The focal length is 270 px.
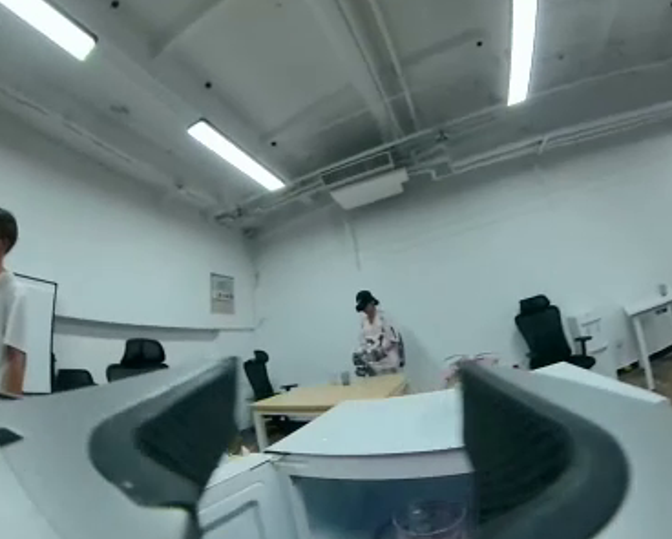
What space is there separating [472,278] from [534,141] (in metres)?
1.827

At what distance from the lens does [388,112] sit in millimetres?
2843

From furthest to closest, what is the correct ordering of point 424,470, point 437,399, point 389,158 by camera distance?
point 389,158, point 437,399, point 424,470

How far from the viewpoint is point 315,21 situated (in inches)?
72.27

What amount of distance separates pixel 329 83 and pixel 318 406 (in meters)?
2.978

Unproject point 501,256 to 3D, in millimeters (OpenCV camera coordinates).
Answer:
(2055, -119, 3128)

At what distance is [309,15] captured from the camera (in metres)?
1.776

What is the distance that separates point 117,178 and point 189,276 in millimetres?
1581

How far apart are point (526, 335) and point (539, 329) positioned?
0.153 metres

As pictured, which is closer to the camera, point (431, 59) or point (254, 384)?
point (431, 59)

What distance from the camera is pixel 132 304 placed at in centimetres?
279.0

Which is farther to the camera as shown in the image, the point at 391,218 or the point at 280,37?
the point at 391,218

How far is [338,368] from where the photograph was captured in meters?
3.901

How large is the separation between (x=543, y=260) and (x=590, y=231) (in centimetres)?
73.5

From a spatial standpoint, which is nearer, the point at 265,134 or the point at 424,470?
the point at 424,470

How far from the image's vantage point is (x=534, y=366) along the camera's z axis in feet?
8.211

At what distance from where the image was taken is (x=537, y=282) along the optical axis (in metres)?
2.888

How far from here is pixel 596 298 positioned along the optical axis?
8.276 feet

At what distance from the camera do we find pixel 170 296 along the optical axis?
3.290m

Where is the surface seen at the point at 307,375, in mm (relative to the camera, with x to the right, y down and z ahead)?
(-427, 1603, 4098)

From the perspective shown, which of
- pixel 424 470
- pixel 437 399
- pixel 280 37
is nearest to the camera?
pixel 424 470

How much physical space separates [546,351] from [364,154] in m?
2.948

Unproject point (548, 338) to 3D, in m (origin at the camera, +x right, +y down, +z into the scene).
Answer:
(2.268, 0.810, 2.526)
